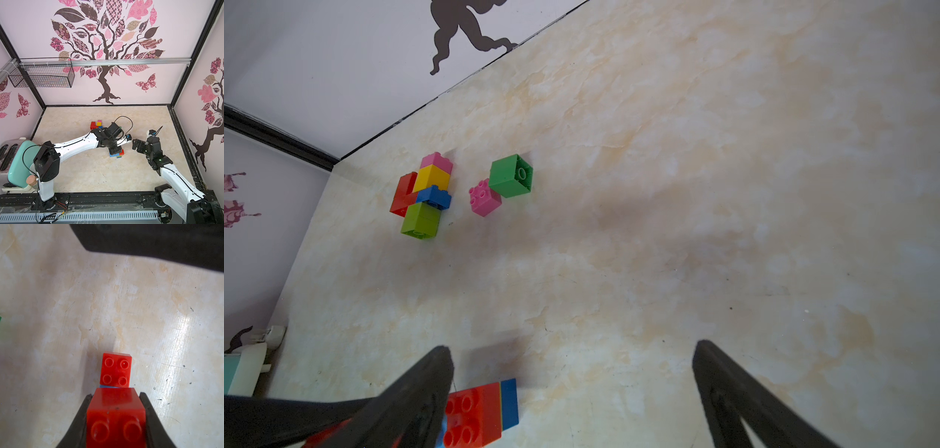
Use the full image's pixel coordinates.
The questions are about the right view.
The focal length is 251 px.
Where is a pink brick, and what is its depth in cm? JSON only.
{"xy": [485, 196], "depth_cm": 30.3}
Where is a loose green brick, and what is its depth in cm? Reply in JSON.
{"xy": [510, 176], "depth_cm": 28.0}
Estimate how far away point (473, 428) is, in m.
0.166
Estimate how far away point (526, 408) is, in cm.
21.3
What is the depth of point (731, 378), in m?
0.074
